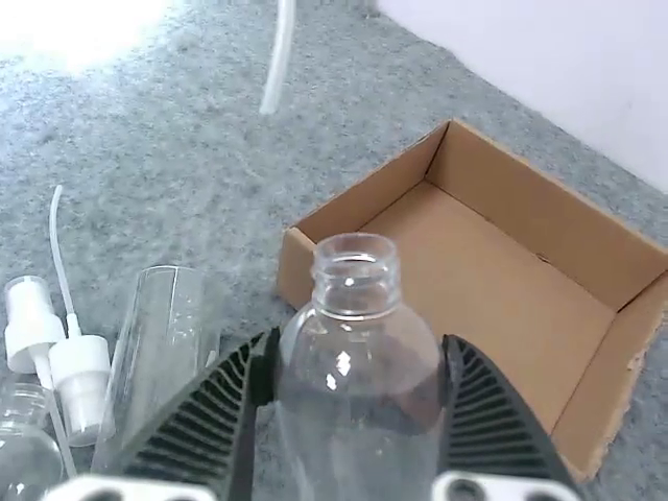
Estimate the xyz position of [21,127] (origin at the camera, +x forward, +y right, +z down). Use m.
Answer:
(0.299, -0.205, -0.079)

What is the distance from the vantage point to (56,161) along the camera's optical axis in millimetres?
287

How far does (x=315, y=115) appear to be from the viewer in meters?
0.362

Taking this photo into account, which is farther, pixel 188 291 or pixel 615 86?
pixel 615 86

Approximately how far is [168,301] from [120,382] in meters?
0.051

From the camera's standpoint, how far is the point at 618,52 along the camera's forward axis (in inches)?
14.25

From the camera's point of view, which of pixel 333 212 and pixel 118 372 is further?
pixel 333 212

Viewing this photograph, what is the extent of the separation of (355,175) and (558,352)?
16.9 cm

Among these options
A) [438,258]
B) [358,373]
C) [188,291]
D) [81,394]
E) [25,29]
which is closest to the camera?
[358,373]

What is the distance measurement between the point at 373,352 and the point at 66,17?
417mm

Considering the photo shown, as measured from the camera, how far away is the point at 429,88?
1.369 feet

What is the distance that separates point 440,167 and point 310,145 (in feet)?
0.309

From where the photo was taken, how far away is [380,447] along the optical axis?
113 millimetres

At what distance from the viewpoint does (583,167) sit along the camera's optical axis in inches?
15.22

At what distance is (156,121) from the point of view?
325 millimetres

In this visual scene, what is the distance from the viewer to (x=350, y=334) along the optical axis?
114mm

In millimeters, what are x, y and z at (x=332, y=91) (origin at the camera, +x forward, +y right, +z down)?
(386, -10, -131)

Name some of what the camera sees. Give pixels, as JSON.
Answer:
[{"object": "clear bottle", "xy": [355, 314]}]
